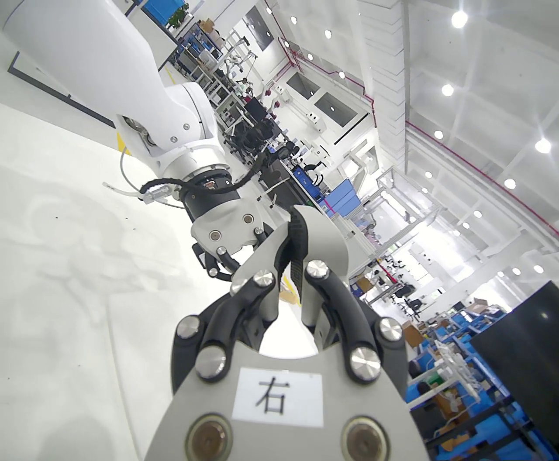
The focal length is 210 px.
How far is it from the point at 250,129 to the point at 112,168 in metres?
3.920

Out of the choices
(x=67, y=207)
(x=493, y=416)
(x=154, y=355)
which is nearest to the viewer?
(x=154, y=355)

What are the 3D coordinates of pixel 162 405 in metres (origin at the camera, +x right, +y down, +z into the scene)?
(-0.131, 0.200, 0.207)

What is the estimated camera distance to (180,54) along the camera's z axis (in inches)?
174.29

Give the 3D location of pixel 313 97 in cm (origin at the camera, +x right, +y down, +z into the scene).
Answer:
(85.1, -355.8, 610.1)

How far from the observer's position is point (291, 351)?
426mm

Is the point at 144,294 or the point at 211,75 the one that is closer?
the point at 144,294

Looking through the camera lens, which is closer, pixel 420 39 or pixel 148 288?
pixel 148 288

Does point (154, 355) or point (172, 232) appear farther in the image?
point (172, 232)

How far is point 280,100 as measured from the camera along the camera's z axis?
6.155 metres

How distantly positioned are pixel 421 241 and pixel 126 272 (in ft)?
21.404

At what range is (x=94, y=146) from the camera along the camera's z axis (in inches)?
15.63

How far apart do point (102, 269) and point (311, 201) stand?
2.735 m

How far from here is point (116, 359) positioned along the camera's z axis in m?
0.207

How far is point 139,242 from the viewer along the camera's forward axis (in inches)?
13.06

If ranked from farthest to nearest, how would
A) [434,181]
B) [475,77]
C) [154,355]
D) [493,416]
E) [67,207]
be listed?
[434,181], [475,77], [493,416], [67,207], [154,355]

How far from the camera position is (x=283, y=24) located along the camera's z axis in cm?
568.3

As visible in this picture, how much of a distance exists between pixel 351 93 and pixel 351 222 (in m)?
4.476

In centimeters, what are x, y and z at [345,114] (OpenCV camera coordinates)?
(172.4, -295.0, 587.5)

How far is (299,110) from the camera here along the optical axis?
6077 millimetres

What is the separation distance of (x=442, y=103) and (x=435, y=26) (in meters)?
1.469

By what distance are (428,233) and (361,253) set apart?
3.761 metres

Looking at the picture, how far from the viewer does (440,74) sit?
3733 millimetres
